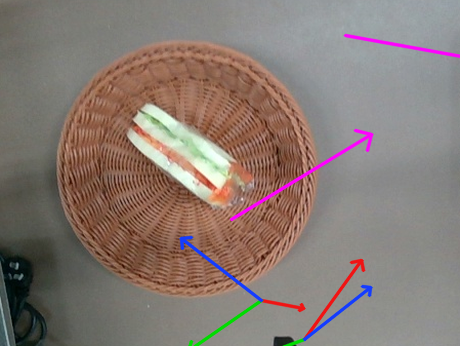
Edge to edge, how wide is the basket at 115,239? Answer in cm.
29.1cm
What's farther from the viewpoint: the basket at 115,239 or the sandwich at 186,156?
The basket
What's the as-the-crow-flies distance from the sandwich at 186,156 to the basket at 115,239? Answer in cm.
16.1cm
